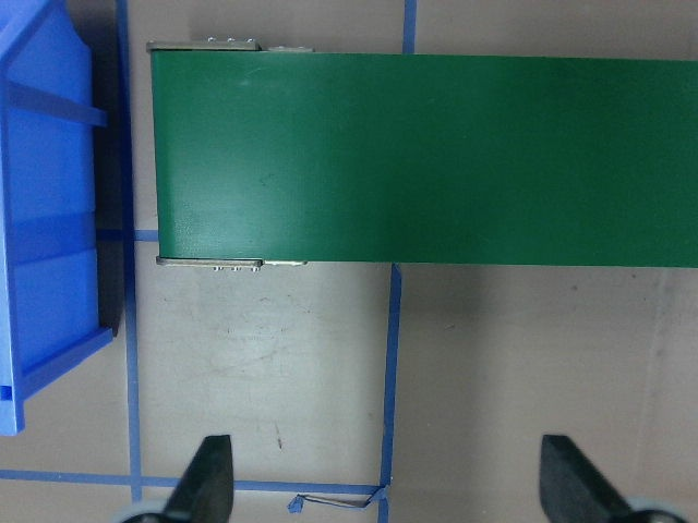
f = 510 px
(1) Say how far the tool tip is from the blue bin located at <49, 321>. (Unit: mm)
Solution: That's about 325 mm.
